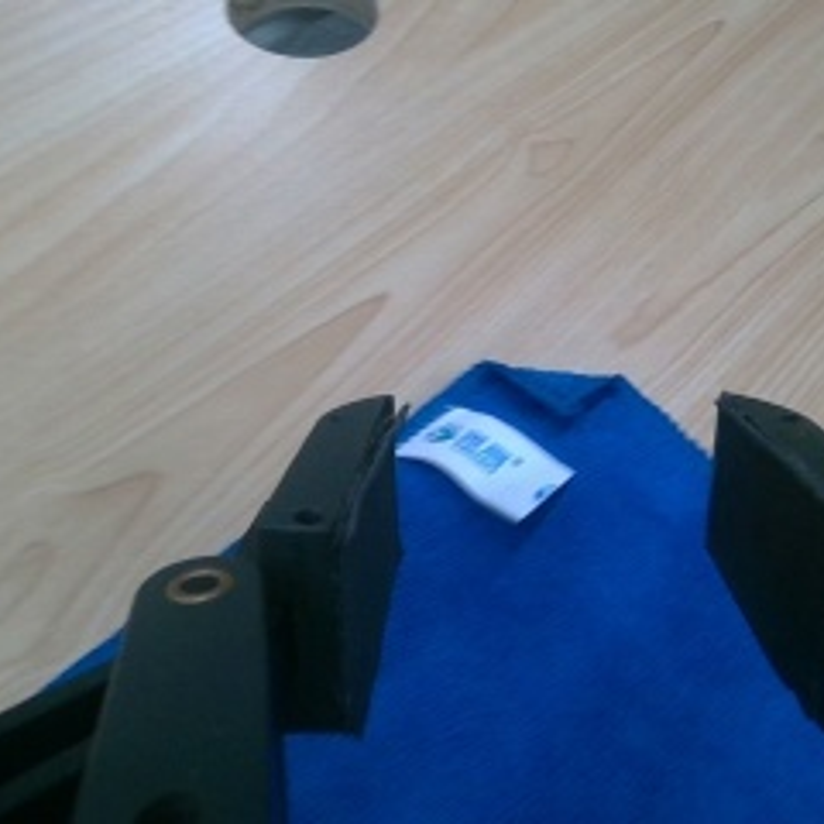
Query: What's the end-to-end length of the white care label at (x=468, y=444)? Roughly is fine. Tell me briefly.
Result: Roughly 30 mm.
